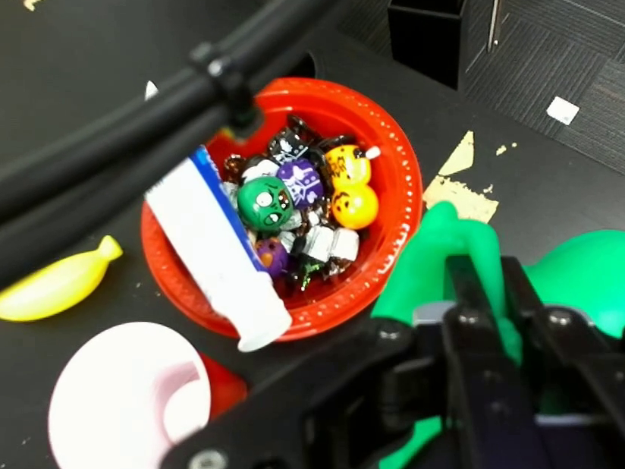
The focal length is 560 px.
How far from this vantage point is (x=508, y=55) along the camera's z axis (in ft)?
4.190

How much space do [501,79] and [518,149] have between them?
0.979 metres

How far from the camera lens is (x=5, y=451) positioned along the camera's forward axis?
380 mm

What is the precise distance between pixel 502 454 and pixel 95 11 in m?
0.520

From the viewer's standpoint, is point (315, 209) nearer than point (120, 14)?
Yes

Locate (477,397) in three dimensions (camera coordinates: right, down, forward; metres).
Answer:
(0.027, 0.027, 0.090)

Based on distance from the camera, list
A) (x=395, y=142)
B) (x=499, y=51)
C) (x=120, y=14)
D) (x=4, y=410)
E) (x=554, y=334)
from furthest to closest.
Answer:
1. (x=499, y=51)
2. (x=120, y=14)
3. (x=4, y=410)
4. (x=395, y=142)
5. (x=554, y=334)

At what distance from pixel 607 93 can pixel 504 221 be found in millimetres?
1037

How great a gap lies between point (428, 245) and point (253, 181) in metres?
0.183

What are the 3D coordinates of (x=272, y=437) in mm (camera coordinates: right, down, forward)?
(-6, 33, 92)

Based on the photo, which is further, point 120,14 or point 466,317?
point 120,14

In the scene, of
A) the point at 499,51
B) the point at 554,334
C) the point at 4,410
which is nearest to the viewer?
the point at 554,334

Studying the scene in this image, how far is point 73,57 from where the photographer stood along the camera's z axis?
1.591 ft

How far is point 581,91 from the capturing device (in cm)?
120.8

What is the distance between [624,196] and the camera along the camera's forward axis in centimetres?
35.4

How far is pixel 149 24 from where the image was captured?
48.2cm

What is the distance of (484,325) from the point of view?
12.1 cm

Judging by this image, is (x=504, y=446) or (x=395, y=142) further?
(x=395, y=142)

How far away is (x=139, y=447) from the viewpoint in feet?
1.028

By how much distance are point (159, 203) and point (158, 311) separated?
0.093 metres

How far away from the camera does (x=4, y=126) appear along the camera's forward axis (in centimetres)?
47.3

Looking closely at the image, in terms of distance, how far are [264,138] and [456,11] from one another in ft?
0.933

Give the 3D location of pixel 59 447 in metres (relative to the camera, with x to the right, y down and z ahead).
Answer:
(-0.114, 0.098, 0.271)
